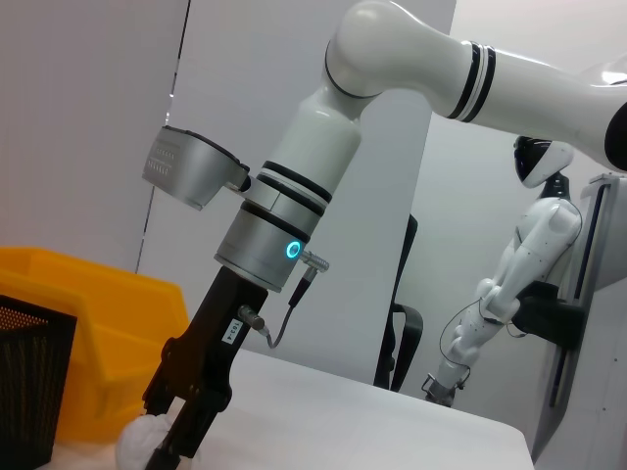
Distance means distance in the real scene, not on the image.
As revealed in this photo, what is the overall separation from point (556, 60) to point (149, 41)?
1.947 meters

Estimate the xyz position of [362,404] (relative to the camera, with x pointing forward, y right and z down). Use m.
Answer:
(0.734, 0.068, 0.206)

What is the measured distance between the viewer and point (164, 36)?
34.38 inches

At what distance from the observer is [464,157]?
2.413m

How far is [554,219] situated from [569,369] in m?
0.486

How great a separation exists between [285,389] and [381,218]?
295 mm

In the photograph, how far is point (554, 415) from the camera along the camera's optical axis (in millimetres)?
1924

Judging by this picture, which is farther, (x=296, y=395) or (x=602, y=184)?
(x=602, y=184)

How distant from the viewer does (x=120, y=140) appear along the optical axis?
2.698 ft

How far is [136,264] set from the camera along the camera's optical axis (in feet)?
3.084

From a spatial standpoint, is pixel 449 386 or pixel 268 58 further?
pixel 449 386

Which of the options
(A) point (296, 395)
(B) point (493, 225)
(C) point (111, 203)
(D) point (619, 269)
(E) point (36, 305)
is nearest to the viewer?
(E) point (36, 305)

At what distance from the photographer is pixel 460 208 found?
2.421 m

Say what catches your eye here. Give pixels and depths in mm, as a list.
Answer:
- ball (140, 444): 404 mm

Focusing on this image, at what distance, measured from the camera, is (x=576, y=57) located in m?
2.311

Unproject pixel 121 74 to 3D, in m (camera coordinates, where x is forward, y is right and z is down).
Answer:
(0.794, -0.244, -0.215)

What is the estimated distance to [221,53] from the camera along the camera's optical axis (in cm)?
91.1

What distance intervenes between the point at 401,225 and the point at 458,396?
1743mm
